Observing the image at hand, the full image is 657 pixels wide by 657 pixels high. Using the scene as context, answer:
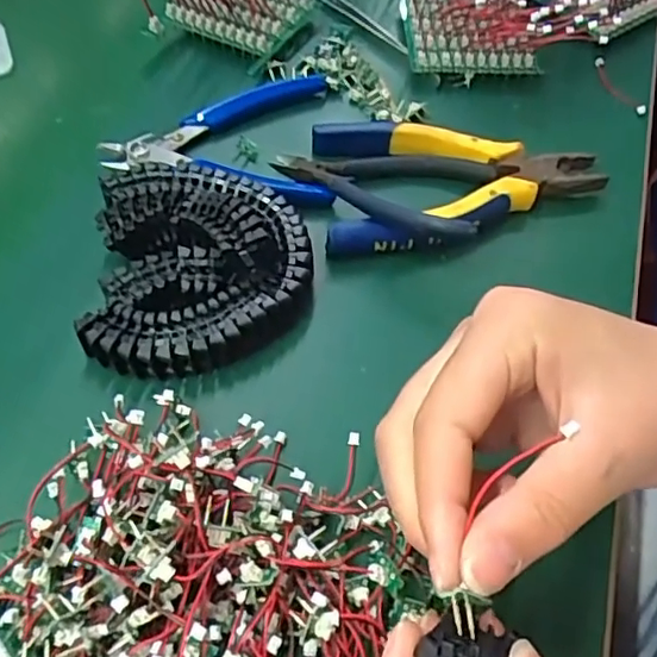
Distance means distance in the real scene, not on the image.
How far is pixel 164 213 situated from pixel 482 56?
231 mm

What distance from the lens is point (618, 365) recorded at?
0.635 ft

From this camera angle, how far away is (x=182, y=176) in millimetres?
333

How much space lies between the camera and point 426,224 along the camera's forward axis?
310mm

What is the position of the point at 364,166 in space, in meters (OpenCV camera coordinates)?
(0.020, -0.088, 0.361)

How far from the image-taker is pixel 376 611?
232 mm

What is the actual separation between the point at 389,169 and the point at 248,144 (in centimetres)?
8.0

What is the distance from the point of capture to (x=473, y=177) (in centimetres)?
36.3

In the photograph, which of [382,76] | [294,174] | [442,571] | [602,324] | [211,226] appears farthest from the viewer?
[382,76]

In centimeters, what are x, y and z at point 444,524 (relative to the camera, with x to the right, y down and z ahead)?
(3.1, 5.2, 17.7)

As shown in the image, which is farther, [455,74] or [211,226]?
[455,74]

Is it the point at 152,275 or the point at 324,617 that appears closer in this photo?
the point at 324,617

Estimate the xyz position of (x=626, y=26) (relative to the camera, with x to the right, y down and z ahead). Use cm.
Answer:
(19.9, -20.1, 44.5)

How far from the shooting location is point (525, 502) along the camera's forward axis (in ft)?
0.569

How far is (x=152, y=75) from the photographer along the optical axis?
424mm

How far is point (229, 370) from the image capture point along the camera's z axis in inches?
11.65

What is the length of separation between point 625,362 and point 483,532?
66 mm

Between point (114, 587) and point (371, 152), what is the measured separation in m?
0.259

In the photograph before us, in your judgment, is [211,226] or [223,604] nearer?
[223,604]

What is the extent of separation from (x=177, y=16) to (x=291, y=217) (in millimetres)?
198

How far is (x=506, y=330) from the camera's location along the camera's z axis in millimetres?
194

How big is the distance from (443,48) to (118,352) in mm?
284

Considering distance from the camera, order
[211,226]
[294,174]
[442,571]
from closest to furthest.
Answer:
[442,571]
[211,226]
[294,174]
